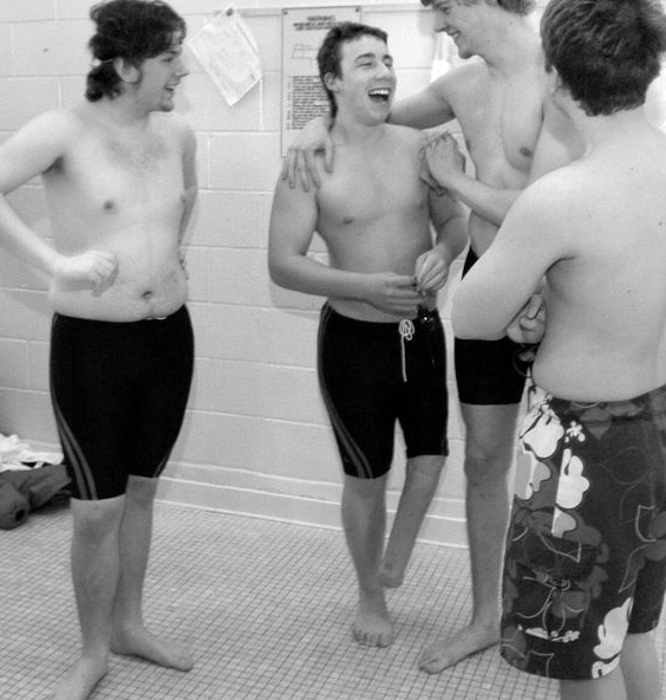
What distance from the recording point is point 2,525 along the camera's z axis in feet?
10.9

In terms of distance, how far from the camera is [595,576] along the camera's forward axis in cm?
157

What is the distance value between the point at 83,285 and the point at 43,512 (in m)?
1.64

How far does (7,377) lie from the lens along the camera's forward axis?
3.72 metres

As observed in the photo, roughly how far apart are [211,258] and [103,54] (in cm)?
124

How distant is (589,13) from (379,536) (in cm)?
155

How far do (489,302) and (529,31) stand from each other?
0.98 meters

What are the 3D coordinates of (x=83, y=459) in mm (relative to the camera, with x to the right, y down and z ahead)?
(-558, 244, 2198)

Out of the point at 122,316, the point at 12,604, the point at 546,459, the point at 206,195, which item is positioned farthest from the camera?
the point at 206,195

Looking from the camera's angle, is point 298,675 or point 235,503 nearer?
point 298,675

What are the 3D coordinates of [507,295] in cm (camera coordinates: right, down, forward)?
(27, -9, 153)

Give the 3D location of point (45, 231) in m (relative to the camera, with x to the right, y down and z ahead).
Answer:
(-1.04, -0.43, 3.53)

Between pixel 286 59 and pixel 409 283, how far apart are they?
117 cm

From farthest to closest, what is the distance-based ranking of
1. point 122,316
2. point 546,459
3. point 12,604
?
point 12,604, point 122,316, point 546,459

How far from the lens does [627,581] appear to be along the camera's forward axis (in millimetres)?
1593

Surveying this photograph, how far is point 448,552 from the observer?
3232 mm

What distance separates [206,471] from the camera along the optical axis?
3.54 meters

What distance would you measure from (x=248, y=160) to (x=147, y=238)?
1.08m

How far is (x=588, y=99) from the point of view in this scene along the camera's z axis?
1.46m

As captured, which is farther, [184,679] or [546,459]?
[184,679]

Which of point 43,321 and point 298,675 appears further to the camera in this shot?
point 43,321

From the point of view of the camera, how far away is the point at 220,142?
3.26 metres

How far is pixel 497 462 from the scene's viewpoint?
2.45m
